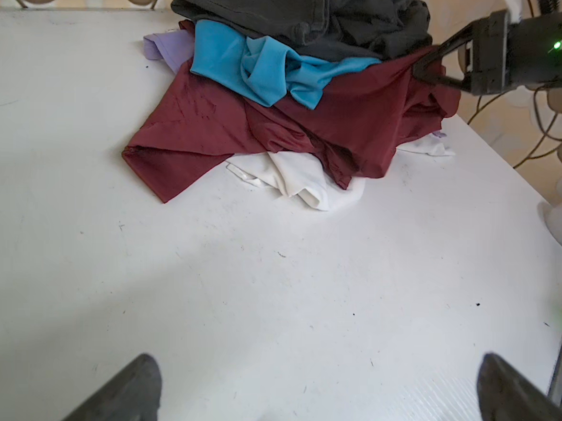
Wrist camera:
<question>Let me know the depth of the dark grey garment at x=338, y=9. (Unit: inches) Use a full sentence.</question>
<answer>The dark grey garment is at a depth of 16.0 inches.</answer>
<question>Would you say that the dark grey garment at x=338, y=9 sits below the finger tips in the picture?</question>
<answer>No.</answer>
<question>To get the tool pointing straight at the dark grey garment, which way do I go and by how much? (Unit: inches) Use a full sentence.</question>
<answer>The in-plane displacement between the gripper axis and the dark grey garment amounts to 1.1 inches right and 3.8 inches up.</answer>
